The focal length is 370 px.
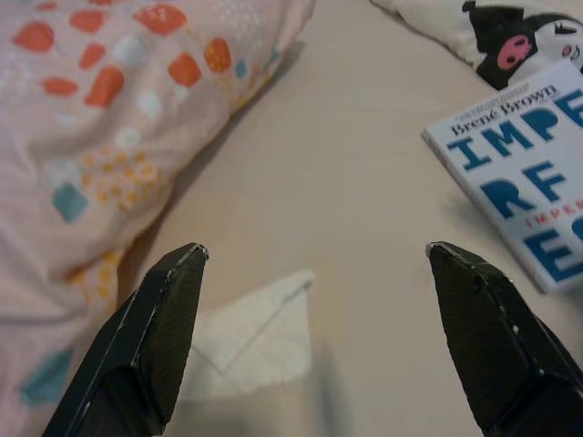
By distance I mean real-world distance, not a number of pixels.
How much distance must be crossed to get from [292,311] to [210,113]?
187mm

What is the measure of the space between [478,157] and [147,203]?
283 millimetres

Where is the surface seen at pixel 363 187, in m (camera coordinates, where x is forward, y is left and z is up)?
(0.343, -0.061, 0.030)

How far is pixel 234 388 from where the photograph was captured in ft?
0.789

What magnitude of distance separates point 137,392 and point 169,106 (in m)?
0.264

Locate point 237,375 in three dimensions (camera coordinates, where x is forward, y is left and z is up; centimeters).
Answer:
(24.4, 3.9, -10.2)

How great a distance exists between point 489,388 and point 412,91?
0.435 metres

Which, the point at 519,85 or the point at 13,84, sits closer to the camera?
the point at 13,84

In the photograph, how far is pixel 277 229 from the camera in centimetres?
31.5

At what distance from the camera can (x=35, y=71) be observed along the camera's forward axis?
0.824ft

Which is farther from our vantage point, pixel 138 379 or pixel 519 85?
pixel 519 85

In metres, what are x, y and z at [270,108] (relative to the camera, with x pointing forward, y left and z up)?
(0.427, 0.031, 0.128)

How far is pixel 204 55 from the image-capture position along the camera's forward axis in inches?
12.56

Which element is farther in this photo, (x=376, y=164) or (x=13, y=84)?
(x=376, y=164)

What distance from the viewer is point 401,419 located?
8.91 inches

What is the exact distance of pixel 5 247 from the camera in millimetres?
190

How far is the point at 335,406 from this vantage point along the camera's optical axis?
23.3 centimetres

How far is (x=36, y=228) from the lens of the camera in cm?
20.0

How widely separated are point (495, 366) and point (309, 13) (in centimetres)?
46.9

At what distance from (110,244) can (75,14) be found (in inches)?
7.44

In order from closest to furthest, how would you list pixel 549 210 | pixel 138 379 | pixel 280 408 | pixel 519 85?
pixel 138 379, pixel 280 408, pixel 549 210, pixel 519 85

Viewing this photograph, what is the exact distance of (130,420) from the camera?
68 millimetres

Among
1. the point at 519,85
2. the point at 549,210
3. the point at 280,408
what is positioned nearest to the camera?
the point at 280,408
